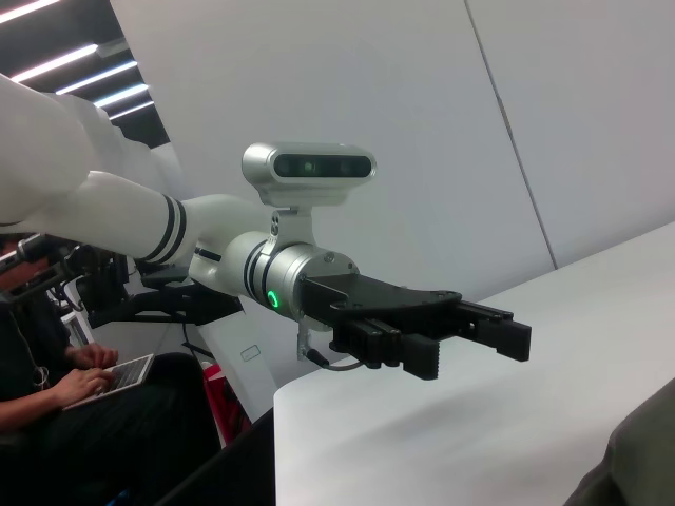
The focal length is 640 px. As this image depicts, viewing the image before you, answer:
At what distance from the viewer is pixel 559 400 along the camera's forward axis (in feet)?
1.631

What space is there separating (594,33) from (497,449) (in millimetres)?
588

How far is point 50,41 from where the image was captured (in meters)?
4.434

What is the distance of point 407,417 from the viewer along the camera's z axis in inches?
22.36

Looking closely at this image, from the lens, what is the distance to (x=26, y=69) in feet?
15.265

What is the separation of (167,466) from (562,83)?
1383 mm

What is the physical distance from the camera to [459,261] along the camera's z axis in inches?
33.04

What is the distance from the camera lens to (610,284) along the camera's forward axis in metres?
0.704

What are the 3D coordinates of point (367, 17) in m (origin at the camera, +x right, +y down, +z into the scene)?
(0.029, -0.291, 0.785)

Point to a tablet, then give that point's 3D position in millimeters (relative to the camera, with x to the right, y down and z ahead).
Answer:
(129,374), at (-612, 342, 1836)

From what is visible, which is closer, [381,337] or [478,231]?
[381,337]

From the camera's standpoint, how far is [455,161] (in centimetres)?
82.2

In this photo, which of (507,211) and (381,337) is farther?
(507,211)

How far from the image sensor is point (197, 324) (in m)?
1.755

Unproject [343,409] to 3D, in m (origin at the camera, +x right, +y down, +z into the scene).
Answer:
(0.000, 0.156, 0.645)

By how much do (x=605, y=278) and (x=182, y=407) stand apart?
1.307 m

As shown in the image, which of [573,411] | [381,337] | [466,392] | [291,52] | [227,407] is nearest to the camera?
[381,337]

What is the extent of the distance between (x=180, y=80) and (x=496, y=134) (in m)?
0.398
